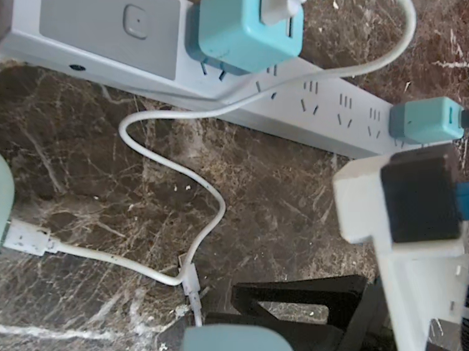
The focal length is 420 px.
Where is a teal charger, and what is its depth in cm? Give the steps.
Pixel: (248, 43)
Opposite edges: (198, 21), (302, 25)
Size in the image = √((302 − 198)² + (25 − 21)²) = 104 px
Actual size ≈ 5.0 cm
Depth = focal length × actual size ÷ size in the image = 420 × 5.0 ÷ 104 = 20.2 cm
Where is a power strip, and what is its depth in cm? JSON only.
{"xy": [86, 20], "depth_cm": 17.8}
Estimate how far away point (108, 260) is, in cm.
22.2
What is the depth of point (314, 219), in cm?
34.0
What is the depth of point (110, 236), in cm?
22.3
